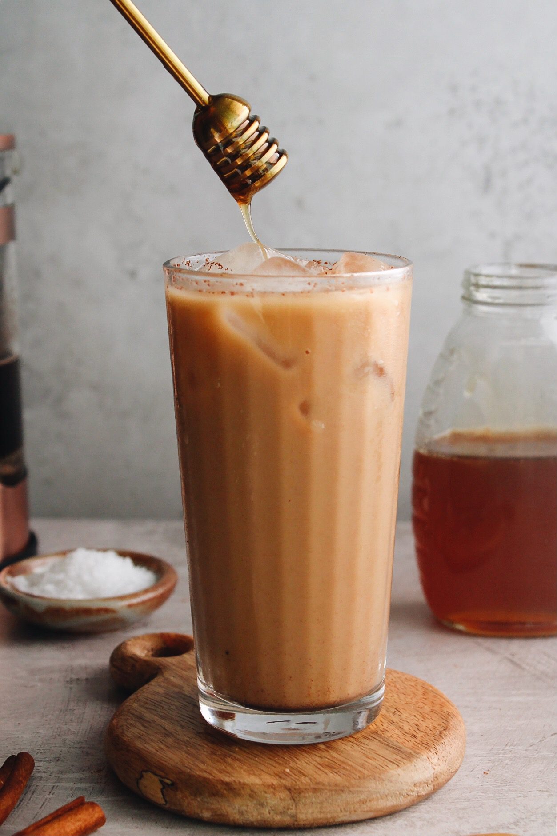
The object referred to as the white powder in bowl is roughly 6.0 cm long.
Of the white powder in bowl and the glass base, the more remote from the camera is the white powder in bowl.
The width of the tall drinking glass is 6.8 cm.
